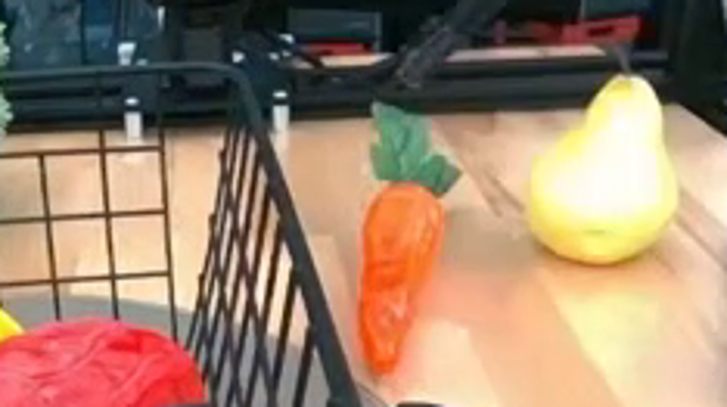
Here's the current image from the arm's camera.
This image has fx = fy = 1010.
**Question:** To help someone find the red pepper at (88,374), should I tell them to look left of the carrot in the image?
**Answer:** yes

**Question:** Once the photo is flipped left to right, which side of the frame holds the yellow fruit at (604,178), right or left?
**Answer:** left

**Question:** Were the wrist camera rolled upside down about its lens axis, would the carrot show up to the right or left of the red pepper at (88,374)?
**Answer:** left

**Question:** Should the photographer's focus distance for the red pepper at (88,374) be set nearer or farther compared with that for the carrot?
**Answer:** nearer

